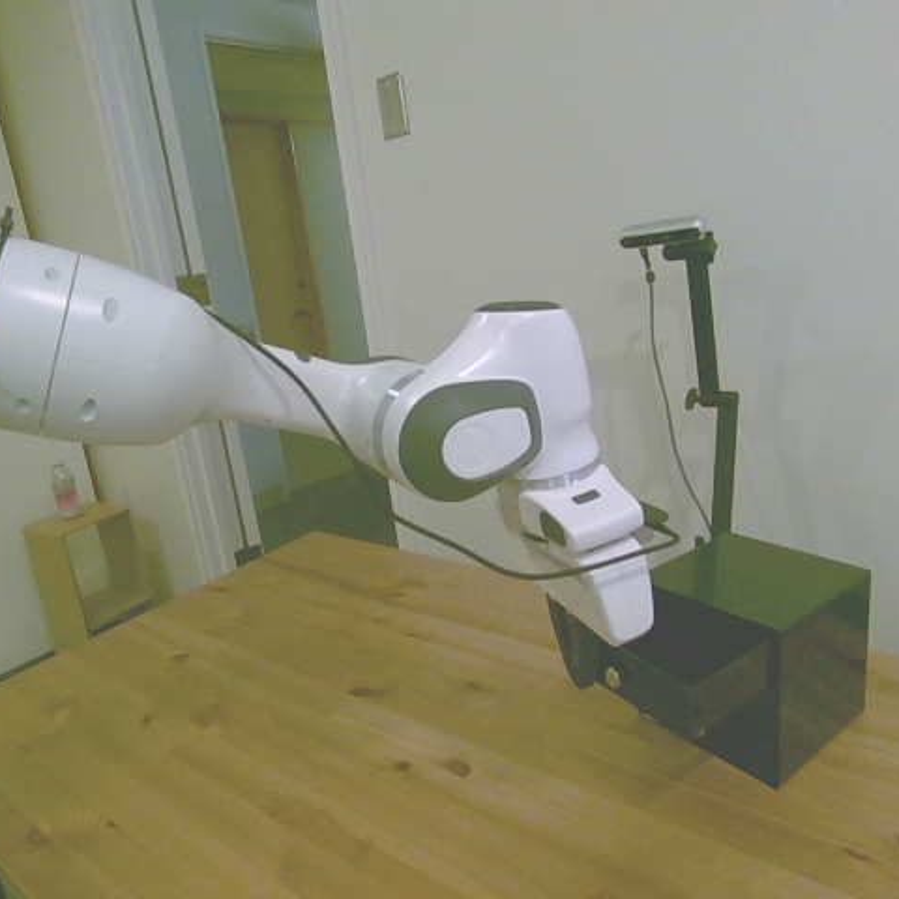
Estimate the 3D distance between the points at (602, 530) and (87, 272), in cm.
37.0
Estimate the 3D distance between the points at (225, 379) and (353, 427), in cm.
11.5
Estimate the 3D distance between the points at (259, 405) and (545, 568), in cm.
27.2
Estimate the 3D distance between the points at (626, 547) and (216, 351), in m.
0.318
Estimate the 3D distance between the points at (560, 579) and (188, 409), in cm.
32.5
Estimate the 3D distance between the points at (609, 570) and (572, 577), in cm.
5.3
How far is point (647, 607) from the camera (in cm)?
54.6
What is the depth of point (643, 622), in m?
0.546
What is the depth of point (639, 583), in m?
0.541
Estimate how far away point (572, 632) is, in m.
0.634
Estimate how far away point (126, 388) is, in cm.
40.6
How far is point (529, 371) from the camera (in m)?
0.534
